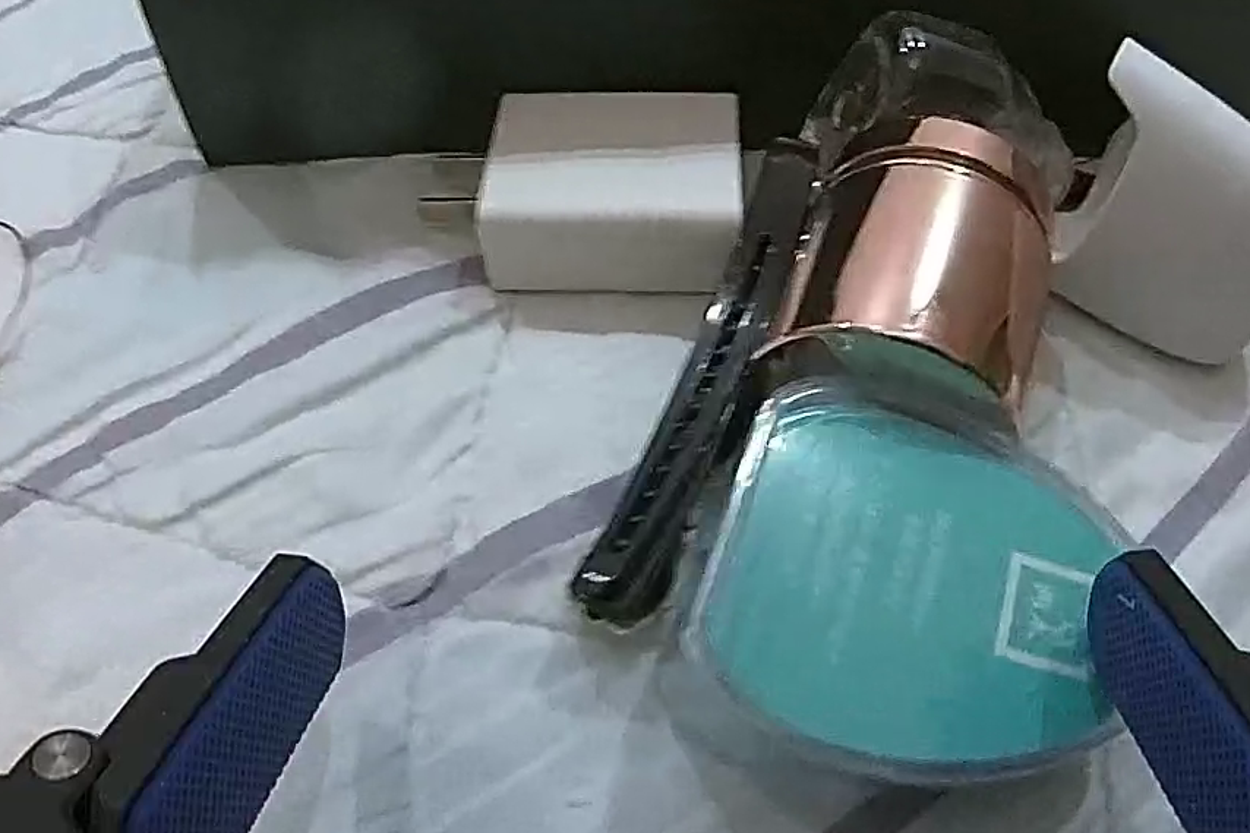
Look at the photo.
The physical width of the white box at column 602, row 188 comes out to 4.9 cm.
